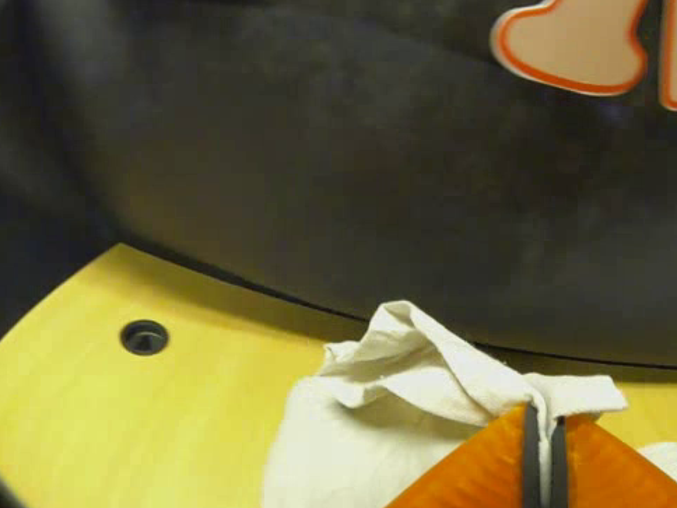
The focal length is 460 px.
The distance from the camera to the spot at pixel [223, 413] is 36.2 cm.
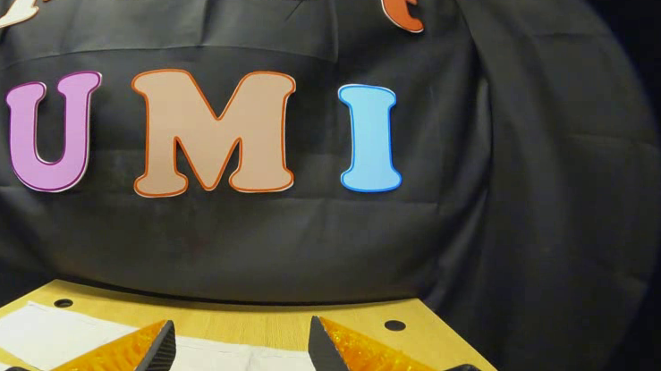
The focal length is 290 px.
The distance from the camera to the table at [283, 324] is 59.6 cm.
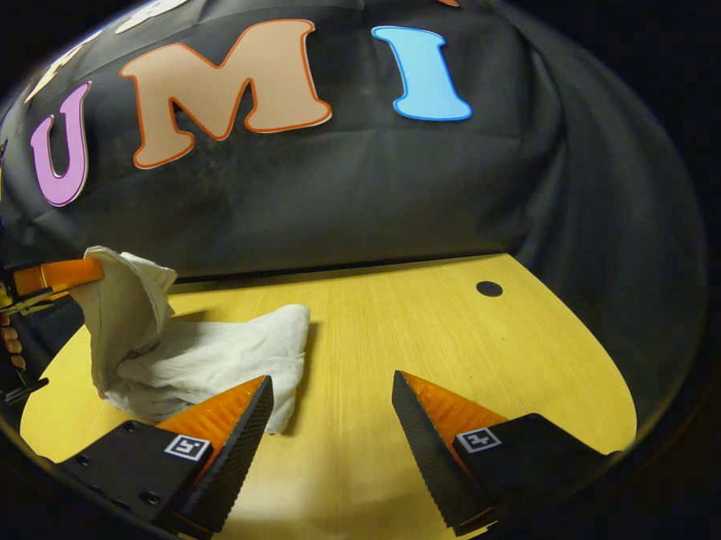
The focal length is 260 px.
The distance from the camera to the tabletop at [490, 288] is 48.8 cm.
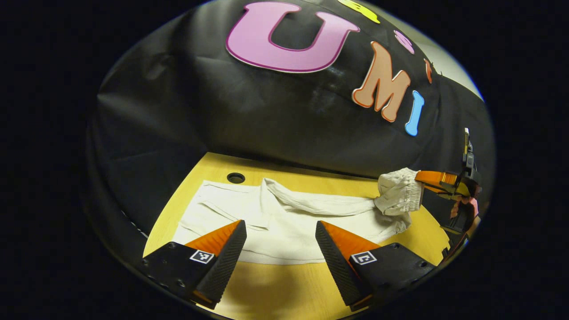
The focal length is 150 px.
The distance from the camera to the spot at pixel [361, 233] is 29.9 cm.
